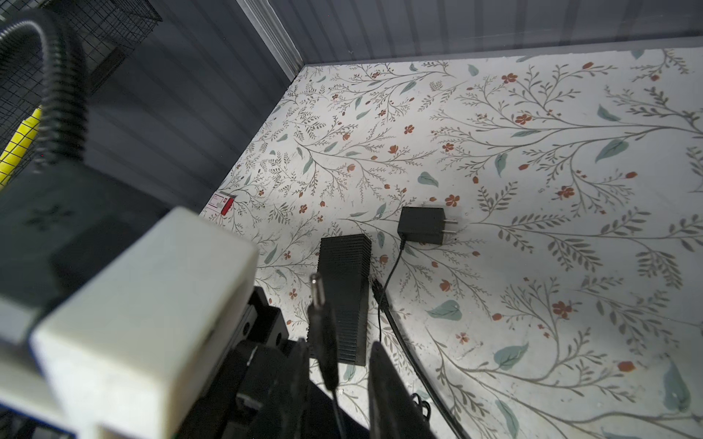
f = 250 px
**Which way should the gripper move sideways to line up with the ribbed black box at pixel <345, 252>, left or right?**
Right.

**If the plug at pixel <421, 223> stays perfectly still, does the gripper have to move to the right to line up with it? Yes or no?**
Yes.

**gripper goes 40 centimetres forward, fingertips short of the plug? Yes or no?**
No.

